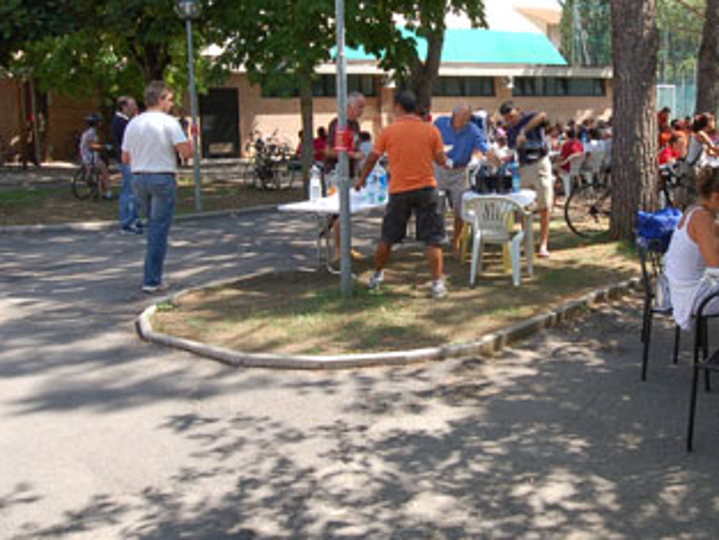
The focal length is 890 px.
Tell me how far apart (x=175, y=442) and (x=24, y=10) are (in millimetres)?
11180

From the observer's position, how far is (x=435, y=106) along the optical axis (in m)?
30.5

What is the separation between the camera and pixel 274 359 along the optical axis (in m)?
6.38

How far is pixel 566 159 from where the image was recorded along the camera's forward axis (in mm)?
13508

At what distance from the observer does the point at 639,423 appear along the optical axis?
16.6ft

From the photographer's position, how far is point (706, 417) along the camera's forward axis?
5.11m

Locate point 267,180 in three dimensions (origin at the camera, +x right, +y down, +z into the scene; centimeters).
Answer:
(-182, -191, 1892)

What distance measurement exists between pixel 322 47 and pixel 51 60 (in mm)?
8879

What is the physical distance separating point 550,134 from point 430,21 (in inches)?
156

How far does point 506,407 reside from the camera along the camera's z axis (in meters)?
5.46

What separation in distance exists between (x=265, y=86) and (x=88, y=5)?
11.7 ft

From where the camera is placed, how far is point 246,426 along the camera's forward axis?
533cm

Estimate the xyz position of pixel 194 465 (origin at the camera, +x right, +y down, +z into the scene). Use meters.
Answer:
(-0.81, 0.99, 4.81)

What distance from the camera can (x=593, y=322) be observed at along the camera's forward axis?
7415 millimetres

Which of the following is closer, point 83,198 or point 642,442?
point 642,442

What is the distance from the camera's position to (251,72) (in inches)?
618

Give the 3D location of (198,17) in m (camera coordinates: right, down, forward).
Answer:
(-2.64, -4.30, 15.28)

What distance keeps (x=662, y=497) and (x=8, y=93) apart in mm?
24709

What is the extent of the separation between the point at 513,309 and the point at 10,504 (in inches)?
167

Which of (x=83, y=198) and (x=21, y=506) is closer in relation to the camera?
(x=21, y=506)

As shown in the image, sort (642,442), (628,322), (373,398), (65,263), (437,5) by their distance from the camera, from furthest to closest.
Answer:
(437,5) → (65,263) → (628,322) → (373,398) → (642,442)

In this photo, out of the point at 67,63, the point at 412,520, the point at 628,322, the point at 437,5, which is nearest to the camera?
the point at 412,520
